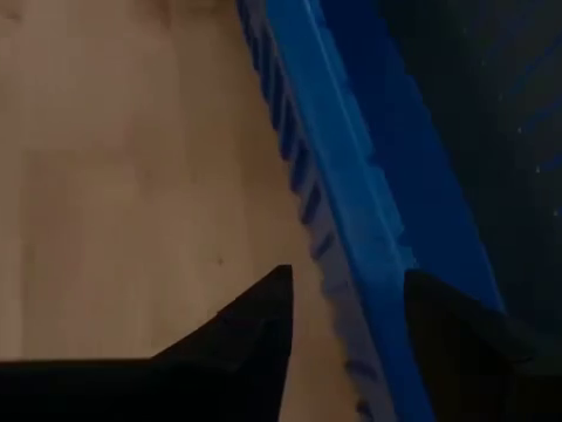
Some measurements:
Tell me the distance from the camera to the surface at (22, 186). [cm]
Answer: 31.0 cm.
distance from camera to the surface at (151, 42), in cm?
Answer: 36.5 cm.
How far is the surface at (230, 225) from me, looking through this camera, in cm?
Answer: 32.2 cm.
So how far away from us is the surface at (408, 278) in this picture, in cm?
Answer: 9.6 cm.
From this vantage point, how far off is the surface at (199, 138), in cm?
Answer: 34.2 cm.
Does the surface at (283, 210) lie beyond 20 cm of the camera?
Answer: Yep.
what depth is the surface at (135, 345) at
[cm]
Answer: 28.7 cm.
